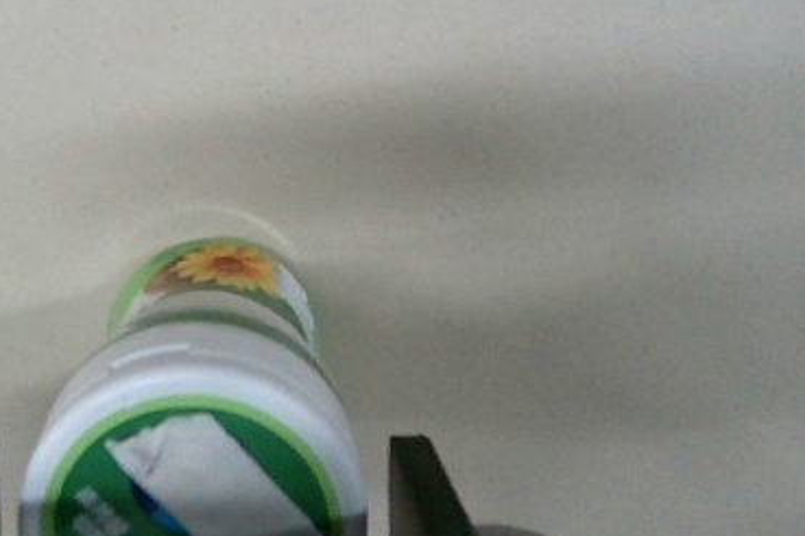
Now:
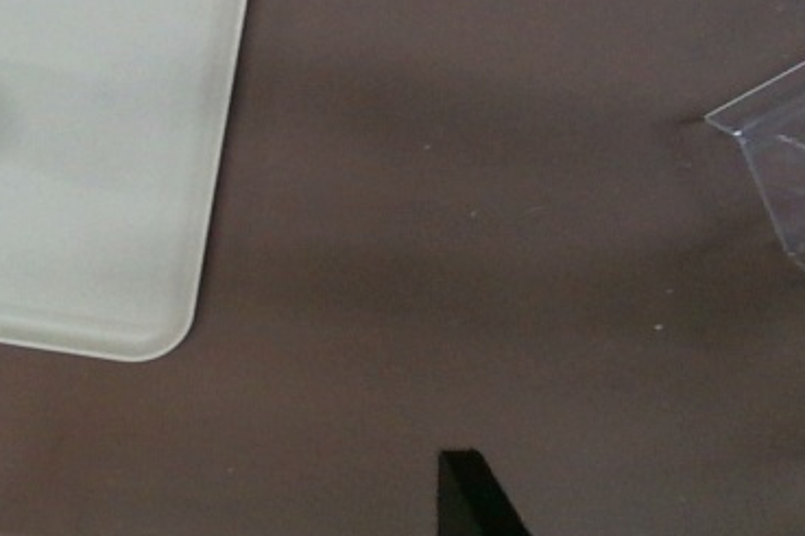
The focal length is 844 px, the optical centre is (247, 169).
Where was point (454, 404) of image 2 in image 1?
out of view
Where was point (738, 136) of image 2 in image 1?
out of view
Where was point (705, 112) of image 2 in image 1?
out of view
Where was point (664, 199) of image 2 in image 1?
out of view
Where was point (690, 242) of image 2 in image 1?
out of view
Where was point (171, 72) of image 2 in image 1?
[775, 153]
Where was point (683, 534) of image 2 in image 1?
out of view
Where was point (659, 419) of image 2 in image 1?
out of view
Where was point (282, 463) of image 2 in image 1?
out of view
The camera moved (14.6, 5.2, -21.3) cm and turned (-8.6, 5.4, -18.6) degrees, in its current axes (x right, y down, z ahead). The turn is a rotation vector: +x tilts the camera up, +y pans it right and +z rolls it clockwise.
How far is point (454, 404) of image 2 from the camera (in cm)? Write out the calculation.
Same point in image 1: out of view, so can't triangulate
Estimated depth ≈ 49.1 cm
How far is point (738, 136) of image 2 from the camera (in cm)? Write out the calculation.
Same point in image 1: out of view, so can't triangulate
Estimated depth ≈ 43.9 cm
